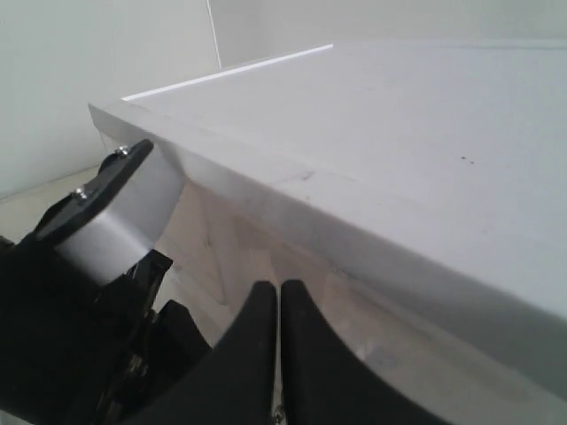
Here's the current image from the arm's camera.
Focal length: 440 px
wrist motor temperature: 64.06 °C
Distance from the surface at (558, 69) to the surface at (491, 289)? -> 181 mm.
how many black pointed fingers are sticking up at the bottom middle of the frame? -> two
The spot near (399, 133) and the surface at (558, 69): which of them is farther from the lens? -> The surface at (558, 69).
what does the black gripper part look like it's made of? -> plastic, by the look of it
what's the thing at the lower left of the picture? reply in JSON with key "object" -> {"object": "black and grey mechanical part, looks like part of a robot or gripper"}
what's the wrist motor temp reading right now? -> The wrist motor is reading 64.06 °C.
